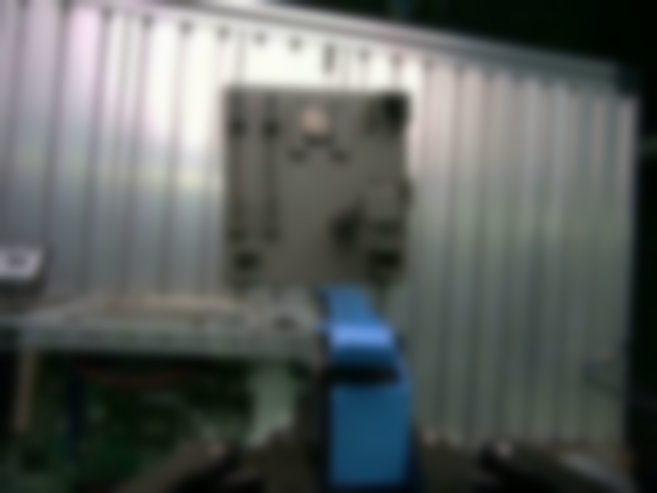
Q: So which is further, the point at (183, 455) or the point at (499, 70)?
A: point at (499, 70)
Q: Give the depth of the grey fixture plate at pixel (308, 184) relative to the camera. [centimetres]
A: 44.7
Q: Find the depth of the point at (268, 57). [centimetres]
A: 45.4
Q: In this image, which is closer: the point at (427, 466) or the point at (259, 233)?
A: point at (427, 466)
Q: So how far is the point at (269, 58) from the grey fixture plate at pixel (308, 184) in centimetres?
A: 15.1
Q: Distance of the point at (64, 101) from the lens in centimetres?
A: 41.7
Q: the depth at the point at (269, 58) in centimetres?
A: 45.4
